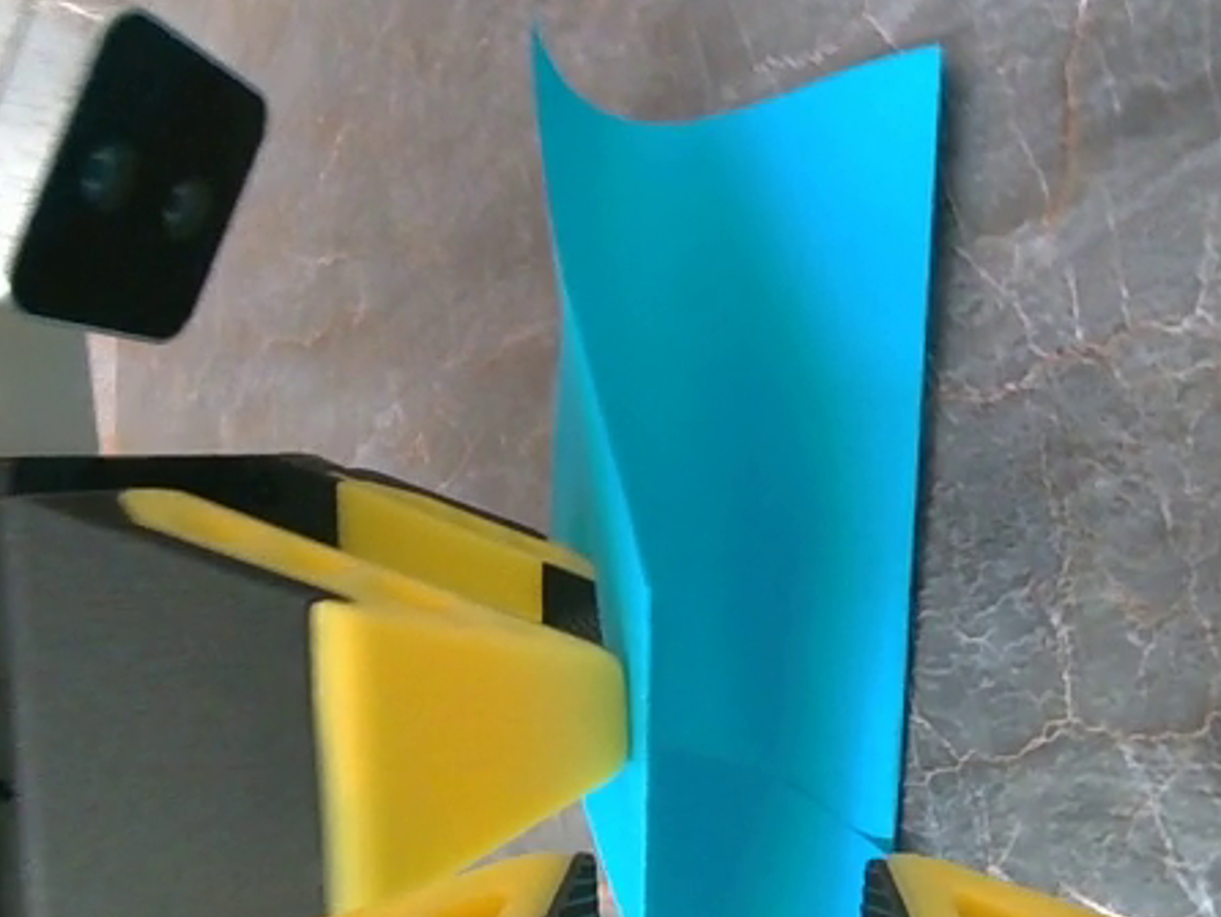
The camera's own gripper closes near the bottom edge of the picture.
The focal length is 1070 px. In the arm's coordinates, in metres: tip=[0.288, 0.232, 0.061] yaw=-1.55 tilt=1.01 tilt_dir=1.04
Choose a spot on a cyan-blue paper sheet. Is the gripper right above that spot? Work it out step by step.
Cyan-blue paper sheet: at (746, 250)
Going straight down, the gripper lands at: (1050, 813)
Error right in the picture ≈ -0.049 m
Error up in the picture ≈ 0.072 m
Picture right, in the arm's axes = (cos(yaw), sin(yaw)) = (cos(-1.55), sin(-1.55)) = (0.021, -1.000)
Picture up, in the arm's axes = (-sin(yaw), cos(yaw)) = (1.000, 0.021)
Move = error right * picture right + error up * picture up = -0.049 * (0.021, -1.000) + 0.072 * (1.000, 0.021) = (0.071, 0.051) m
Target = tip + move = (0.288, 0.232) + (0.071, 0.051) = (0.359, 0.283) m
Distance to move = sqrt(0.071^2 + 0.051^2) = 0.087 m
Lined up (within 0.02 m)? 0.087 >= 0.02, so no
